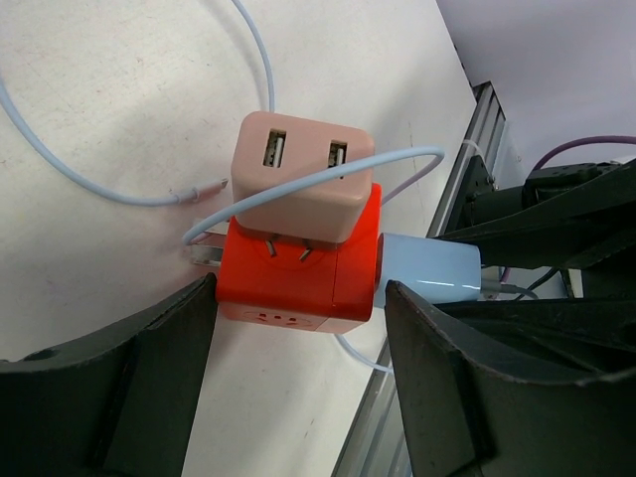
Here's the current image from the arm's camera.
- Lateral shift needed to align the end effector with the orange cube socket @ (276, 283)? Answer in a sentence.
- Centering the tool tip on the orange cube socket @ (276, 283) calls for a sideways translation of 0.9 cm left.
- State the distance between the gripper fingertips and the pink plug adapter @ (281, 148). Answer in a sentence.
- Distance from the claw tips to the pink plug adapter @ (281, 148) is estimated at 5.7 cm.
